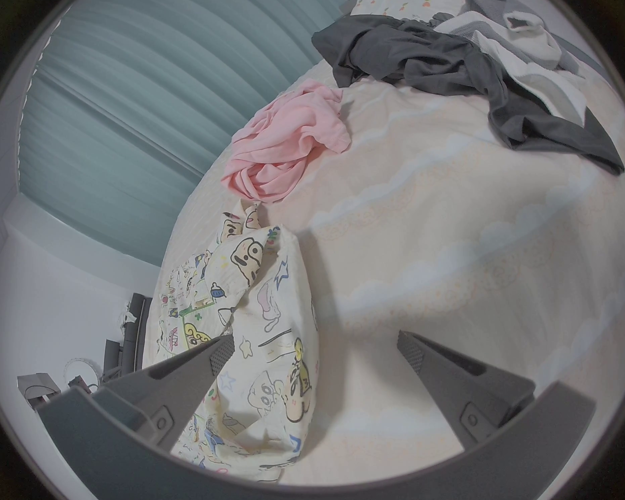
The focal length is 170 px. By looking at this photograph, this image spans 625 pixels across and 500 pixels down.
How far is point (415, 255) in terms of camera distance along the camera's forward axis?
95 mm

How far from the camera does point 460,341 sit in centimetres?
6.4

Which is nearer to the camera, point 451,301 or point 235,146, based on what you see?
point 451,301

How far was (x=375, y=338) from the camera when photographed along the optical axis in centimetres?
9.1

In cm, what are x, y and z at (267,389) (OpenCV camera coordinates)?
(-3.5, 11.1, 11.3)

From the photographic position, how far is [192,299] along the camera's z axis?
286mm

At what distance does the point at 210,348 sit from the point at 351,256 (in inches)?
4.07

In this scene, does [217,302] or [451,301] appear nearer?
[451,301]

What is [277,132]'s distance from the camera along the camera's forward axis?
0.591ft

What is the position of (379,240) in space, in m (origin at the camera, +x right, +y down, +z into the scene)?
(0.046, -0.006, 0.115)

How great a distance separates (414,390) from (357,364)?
0.036 m

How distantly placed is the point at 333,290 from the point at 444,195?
101mm

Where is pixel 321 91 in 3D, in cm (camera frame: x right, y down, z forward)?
(1.2, -21.0, 18.0)

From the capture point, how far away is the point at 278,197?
0.216m

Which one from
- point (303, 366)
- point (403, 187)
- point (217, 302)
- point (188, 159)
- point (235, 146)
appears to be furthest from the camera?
point (188, 159)

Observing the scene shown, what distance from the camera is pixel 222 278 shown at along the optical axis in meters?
0.158

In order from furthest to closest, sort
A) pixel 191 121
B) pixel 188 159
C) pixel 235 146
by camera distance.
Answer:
pixel 188 159 → pixel 191 121 → pixel 235 146

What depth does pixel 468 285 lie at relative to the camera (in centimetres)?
7.1

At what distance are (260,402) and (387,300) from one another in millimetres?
135

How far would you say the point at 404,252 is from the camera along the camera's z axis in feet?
0.329

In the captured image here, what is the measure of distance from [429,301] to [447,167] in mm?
95

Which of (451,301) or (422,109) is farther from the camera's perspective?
(422,109)

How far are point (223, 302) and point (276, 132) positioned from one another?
20.0 cm
